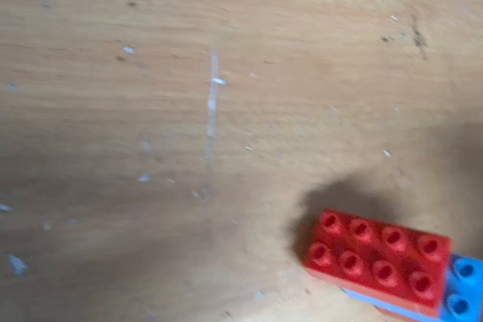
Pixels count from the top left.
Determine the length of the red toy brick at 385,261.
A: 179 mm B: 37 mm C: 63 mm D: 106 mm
C
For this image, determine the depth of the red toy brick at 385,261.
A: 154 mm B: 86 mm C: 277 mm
A
